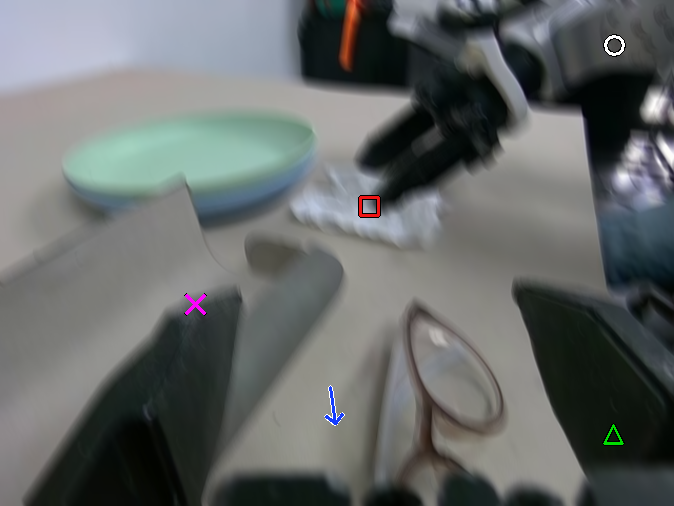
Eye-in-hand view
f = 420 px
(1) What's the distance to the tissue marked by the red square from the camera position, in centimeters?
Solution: 28.0 centimeters
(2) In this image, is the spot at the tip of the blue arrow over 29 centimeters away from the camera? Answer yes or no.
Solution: no
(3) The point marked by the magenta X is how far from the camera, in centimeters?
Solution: 8.9 centimeters
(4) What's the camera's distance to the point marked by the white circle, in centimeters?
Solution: 24.3 centimeters
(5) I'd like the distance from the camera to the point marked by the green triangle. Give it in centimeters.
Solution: 6.8 centimeters
